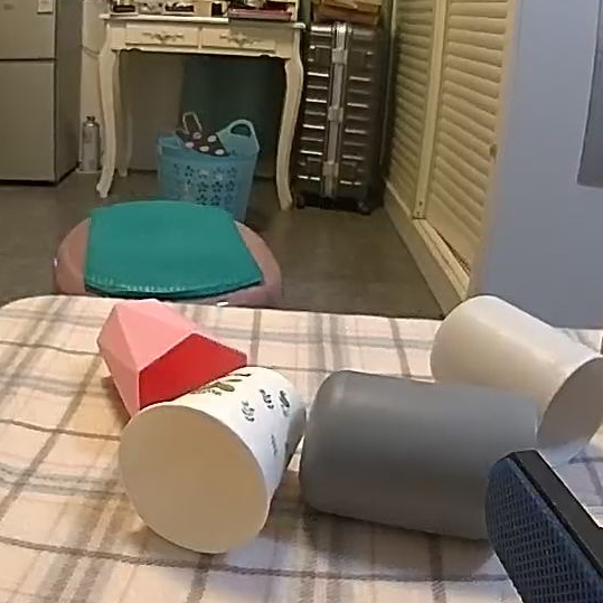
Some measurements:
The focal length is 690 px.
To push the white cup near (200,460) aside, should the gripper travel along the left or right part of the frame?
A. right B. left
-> B
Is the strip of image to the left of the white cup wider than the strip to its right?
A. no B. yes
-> A
